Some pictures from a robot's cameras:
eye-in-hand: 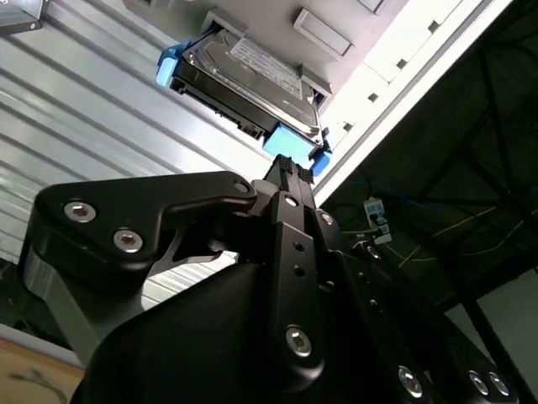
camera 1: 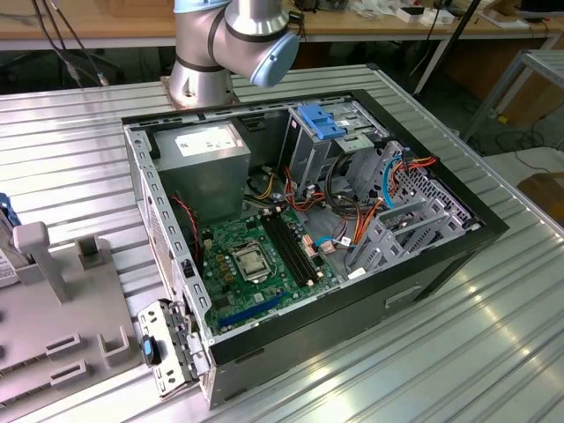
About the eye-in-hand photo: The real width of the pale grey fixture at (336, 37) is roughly 1.8cm.
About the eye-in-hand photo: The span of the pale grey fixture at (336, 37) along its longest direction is 5.5cm.
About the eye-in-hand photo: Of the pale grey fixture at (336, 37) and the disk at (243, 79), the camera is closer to the disk.
